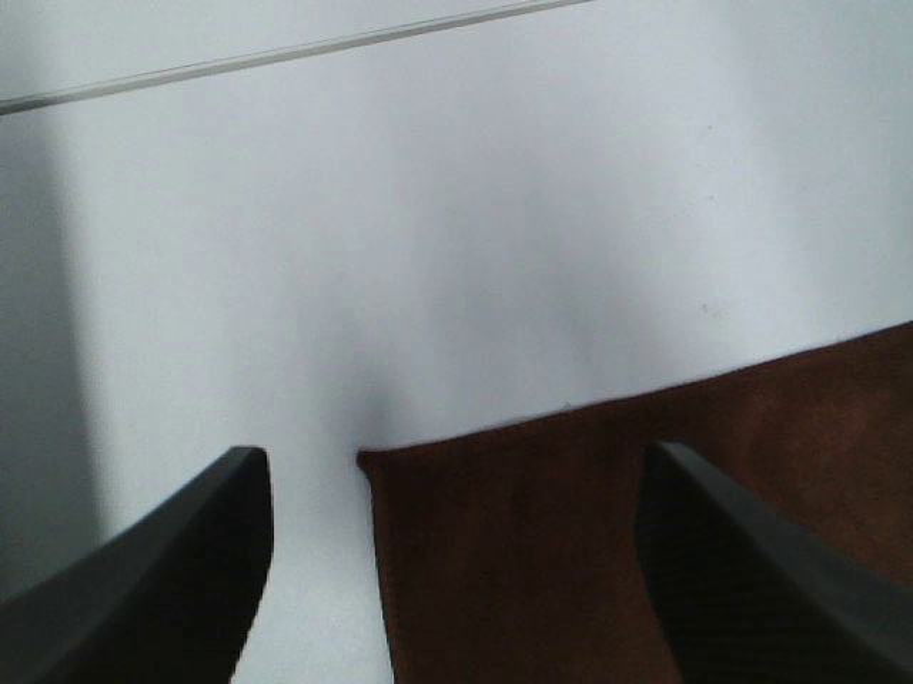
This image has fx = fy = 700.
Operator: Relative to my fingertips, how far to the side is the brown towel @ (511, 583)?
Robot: right by 0.8 inches
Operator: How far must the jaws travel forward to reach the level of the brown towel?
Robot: 3.1 inches
